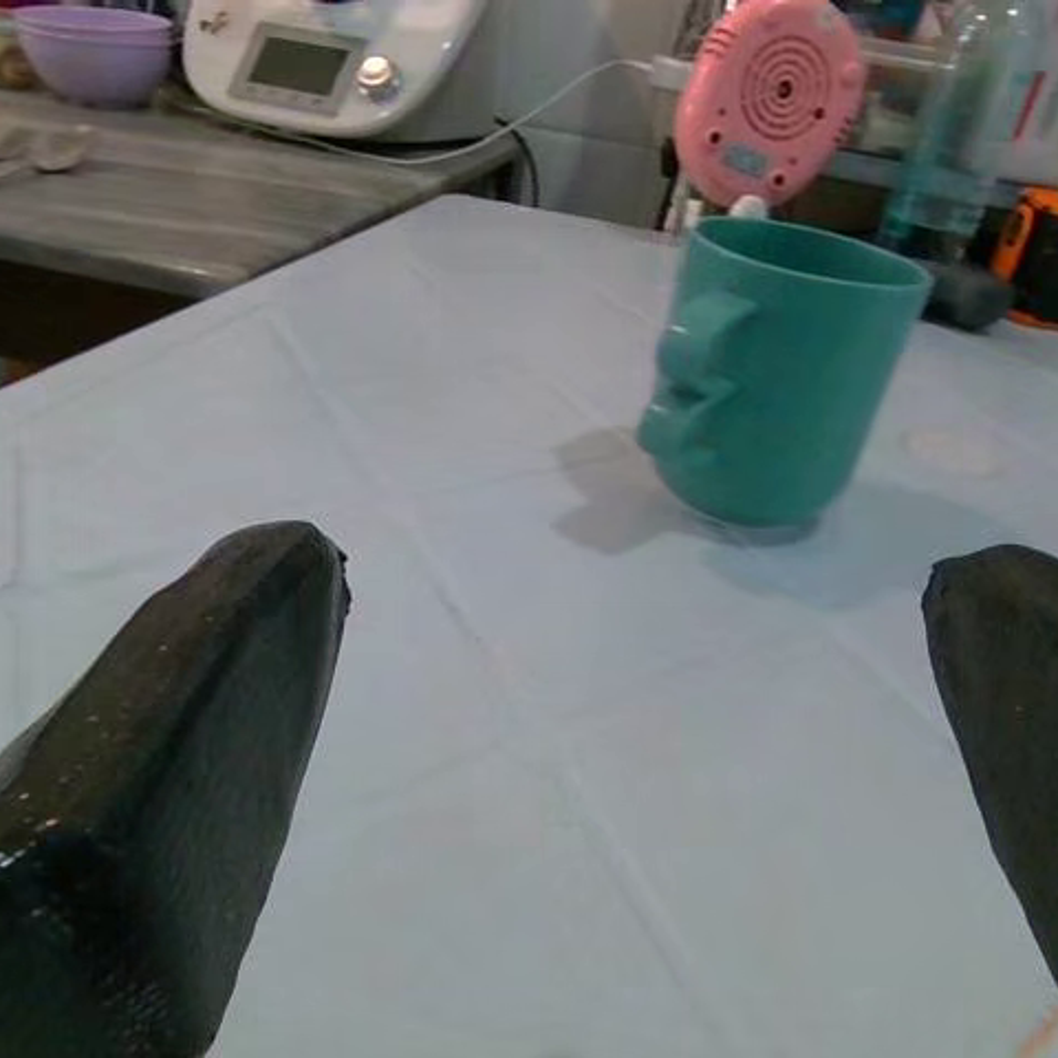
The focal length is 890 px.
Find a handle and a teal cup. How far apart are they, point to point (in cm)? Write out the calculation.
Handle: pixel (695, 386), depth ≈ 28.4 cm
Teal cup: pixel (792, 320), depth ≈ 27.2 cm
Gap across the image ≈ 3.3 cm
Depth gap = 28.4 - 27.2 = 1.2 cm
Distance = √(gap across the image² + depth gap²) = √(3.3² + 1.2²) = 3.5 cm
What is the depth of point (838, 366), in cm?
27.9
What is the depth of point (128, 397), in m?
0.353
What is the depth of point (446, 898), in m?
0.180
